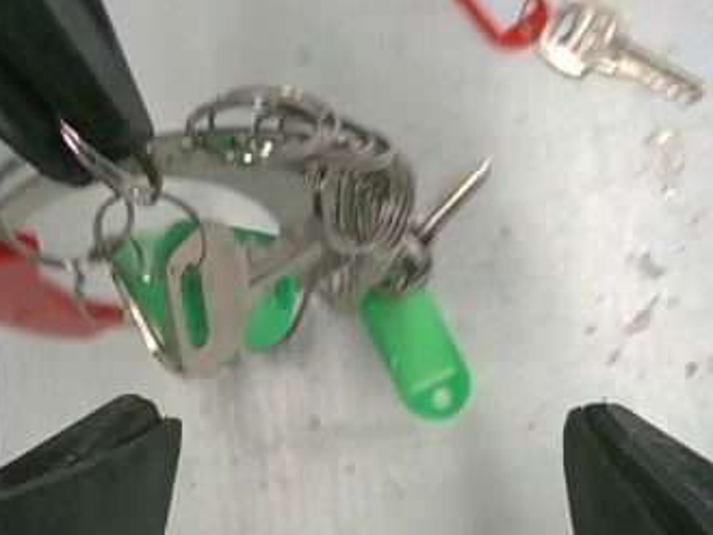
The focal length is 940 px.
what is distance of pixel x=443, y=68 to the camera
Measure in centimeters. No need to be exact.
31

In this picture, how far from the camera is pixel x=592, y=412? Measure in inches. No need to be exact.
5

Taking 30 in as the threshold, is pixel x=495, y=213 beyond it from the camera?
no

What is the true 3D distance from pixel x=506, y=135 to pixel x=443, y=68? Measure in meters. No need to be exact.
0.03

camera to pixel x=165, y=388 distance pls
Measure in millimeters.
305

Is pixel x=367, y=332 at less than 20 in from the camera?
yes

